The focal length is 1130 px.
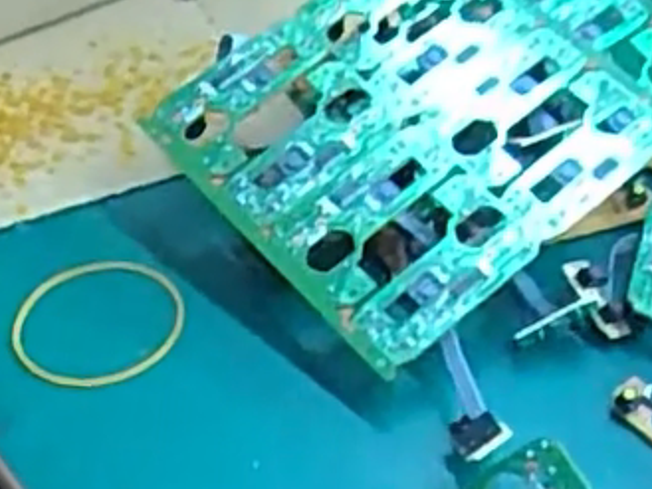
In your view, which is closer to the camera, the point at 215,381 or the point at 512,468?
the point at 512,468

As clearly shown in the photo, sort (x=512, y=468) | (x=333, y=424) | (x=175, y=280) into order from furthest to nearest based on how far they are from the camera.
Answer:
(x=175, y=280), (x=333, y=424), (x=512, y=468)

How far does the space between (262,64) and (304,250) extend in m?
0.079

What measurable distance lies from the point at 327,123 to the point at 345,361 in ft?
0.282

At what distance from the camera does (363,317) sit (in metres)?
0.364

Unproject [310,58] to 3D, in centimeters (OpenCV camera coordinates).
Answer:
(-0.6, -6.9, 41.8)

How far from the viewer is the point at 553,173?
0.389 meters

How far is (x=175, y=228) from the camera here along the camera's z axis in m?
0.426

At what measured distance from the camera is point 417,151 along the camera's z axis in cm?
39.7

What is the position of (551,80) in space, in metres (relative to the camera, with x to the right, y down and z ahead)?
(0.082, -0.060, 0.409)

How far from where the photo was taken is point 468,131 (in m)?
0.399

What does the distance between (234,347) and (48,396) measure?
63 millimetres

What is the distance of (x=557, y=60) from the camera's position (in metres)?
0.415

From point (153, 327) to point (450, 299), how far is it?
4.07 inches

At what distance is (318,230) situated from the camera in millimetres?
382

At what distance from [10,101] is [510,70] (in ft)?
0.688

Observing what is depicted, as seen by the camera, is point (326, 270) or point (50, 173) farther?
point (50, 173)

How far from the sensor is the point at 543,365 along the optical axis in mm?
382

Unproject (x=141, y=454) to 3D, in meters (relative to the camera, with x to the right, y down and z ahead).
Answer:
(-0.058, 0.067, 0.362)

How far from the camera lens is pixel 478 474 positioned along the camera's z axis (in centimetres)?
33.3

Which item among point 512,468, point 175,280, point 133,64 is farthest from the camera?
point 133,64

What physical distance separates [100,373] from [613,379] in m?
0.171

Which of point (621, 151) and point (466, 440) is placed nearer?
point (466, 440)
